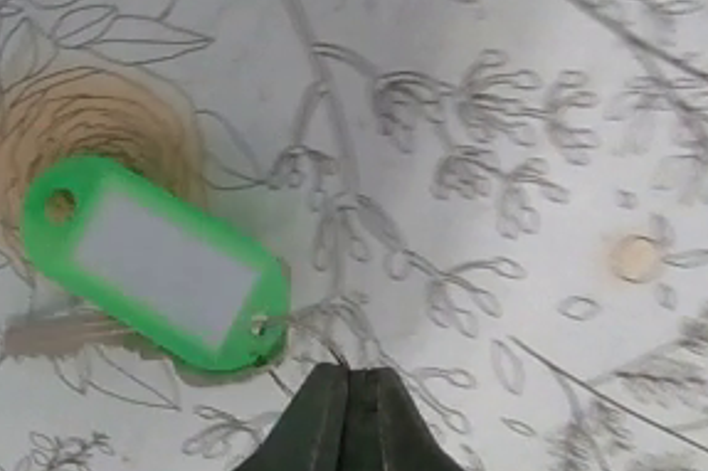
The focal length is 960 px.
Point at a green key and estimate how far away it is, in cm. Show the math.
Location: (156, 262)
Edges: (27, 187), (285, 341)
Size in pixels = √((285 − 27)² + (341 − 187)²) = 300 px
Physical size ≈ 5.0 cm
Distance = focal length × physical size ÷ size in pixels = 960 × 5.0 ÷ 300 = 16.0 cm
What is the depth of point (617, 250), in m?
0.172
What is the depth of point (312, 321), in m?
0.173
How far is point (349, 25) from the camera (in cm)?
15.5
